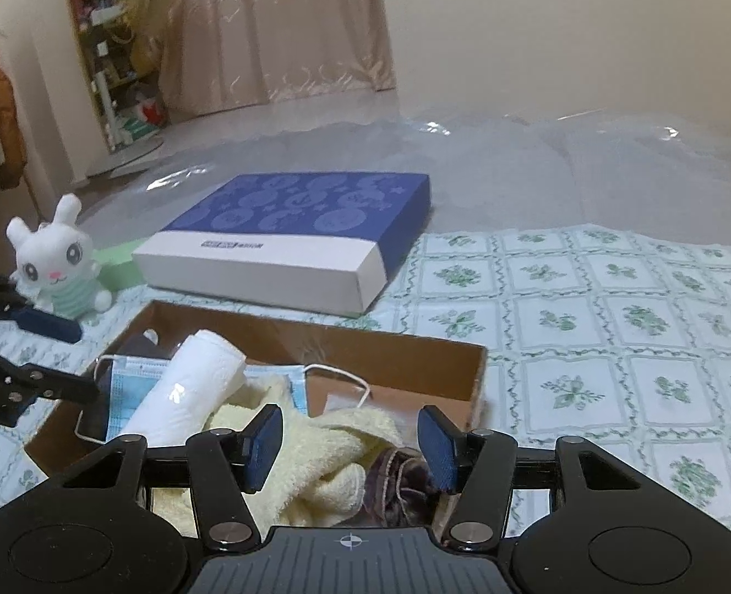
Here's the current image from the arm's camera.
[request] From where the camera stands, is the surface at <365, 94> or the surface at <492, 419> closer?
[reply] surface at <492, 419>
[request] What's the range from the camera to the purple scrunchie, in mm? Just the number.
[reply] 213
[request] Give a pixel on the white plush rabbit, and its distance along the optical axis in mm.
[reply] <56, 260>, 442mm
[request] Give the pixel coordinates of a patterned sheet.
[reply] <626, 320>
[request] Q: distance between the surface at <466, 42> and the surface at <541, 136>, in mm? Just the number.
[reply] 354
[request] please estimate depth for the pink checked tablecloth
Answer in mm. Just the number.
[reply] pink checked tablecloth not found
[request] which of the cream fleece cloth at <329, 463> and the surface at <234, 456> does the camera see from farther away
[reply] cream fleece cloth at <329, 463>
